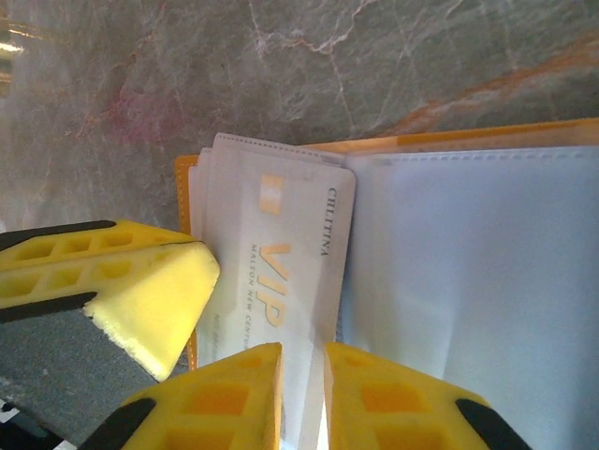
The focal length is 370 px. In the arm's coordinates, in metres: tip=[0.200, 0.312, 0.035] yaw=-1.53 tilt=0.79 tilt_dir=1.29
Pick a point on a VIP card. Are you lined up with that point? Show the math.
VIP card: pixel (277, 272)
Spot straight below the gripper: (323, 348)
Offset right in the image ≈ -0.018 m
Offset up in the image ≈ 0.018 m
Image right, in the arm's axes = (cos(yaw), sin(yaw)) = (cos(-1.53), sin(-1.53)) = (0.041, -0.999)
Image up, in the arm's axes = (-sin(yaw), cos(yaw)) = (0.999, 0.041)
Move = offset right × image right + offset up × image up = -0.018 × (0.041, -0.999) + 0.018 × (0.999, 0.041) = (0.017, 0.019) m
Target = tip + move = (0.200, 0.312) + (0.017, 0.019) = (0.217, 0.331) m
Distance to move = √(0.017² + 0.019²) = 0.025 m
Lined up (within 0.02 m)? 0.025 ≥ 0.02, so no
